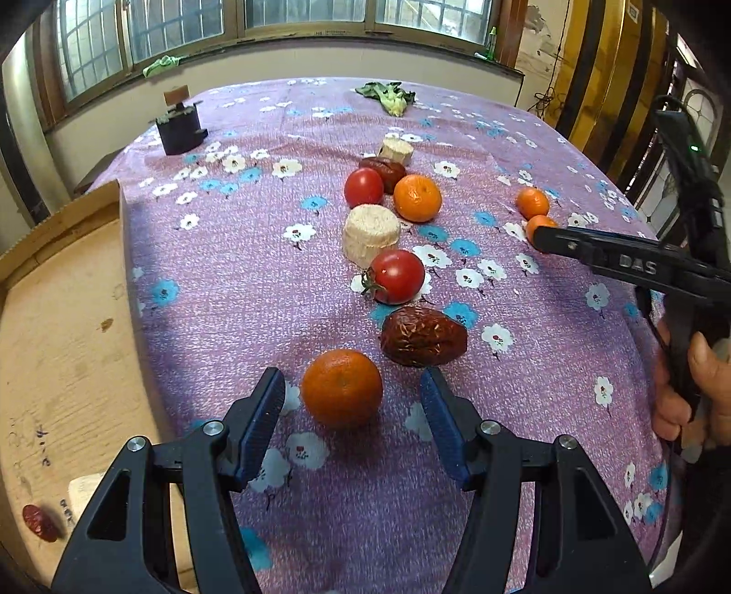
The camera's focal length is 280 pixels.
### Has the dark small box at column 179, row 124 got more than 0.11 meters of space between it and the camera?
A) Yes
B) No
A

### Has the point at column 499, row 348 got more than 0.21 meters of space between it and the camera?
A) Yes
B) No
B

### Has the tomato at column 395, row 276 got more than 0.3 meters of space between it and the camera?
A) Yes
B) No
B

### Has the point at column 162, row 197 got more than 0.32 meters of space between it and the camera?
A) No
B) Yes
A

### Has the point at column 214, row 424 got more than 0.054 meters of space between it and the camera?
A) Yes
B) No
A

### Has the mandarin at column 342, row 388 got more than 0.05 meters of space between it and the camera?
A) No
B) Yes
B

